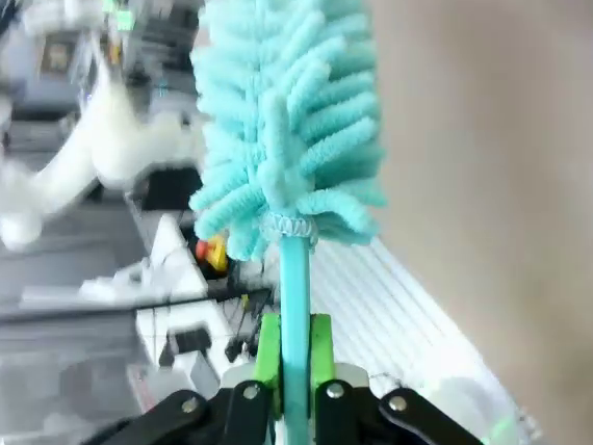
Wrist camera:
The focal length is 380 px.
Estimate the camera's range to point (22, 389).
Close to 248.4 cm.
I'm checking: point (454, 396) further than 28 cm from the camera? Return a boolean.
True
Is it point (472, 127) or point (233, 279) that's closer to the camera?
The closer one is point (472, 127).
